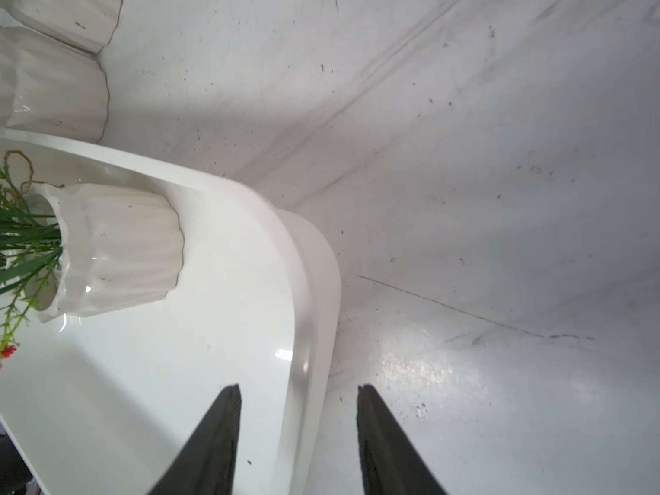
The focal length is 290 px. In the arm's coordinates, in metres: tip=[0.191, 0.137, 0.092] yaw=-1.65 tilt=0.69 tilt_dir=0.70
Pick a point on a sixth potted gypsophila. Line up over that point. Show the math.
Sixth potted gypsophila: pixel (36, 243)
Spot straight below the gripper: (304, 395)
Error right in the picture ≈ -0.196 m
Error up in the picture ≈ 0.046 m
Picture right, in the arm's axes = (cos(yaw), sin(yaw)) = (cos(-1.65), sin(-1.65)) = (-0.079, -0.997)
Picture up, in the arm's axes = (-sin(yaw), cos(yaw)) = (0.997, -0.079)
Move = error right · picture right + error up · picture up = -0.196 · (-0.079, -0.997) + 0.046 · (0.997, -0.079) = (0.061, 0.192) m
New position = tip + move = (0.191, 0.137) + (0.061, 0.192) = (0.252, 0.329) m
Distance to move = √(0.061² + 0.192²) = 0.201 m
Lined up already (within 0.02 m)? 0.201 ≥ 0.02, so no
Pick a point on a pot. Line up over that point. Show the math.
Pot: pixel (120, 263)
Spot straight below the gripper: (304, 395)
Error right in the picture ≈ -0.153 m
Error up in the picture ≈ 0.033 m
Picture right, in the arm's axes = (cos(yaw), sin(yaw)) = (cos(-1.65), sin(-1.65)) = (-0.079, -0.997)
Picture up, in the arm's axes = (-sin(yaw), cos(yaw)) = (0.997, -0.079)
Move = error right · picture right + error up · picture up = -0.153 · (-0.079, -0.997) + 0.033 · (0.997, -0.079) = (0.045, 0.150) m
New position = tip + move = (0.191, 0.137) + (0.045, 0.150) = (0.236, 0.287) m
Distance to move = √(0.045² + 0.150²) = 0.157 m
Lined up already (within 0.02 m)? 0.157 ≥ 0.02, so no
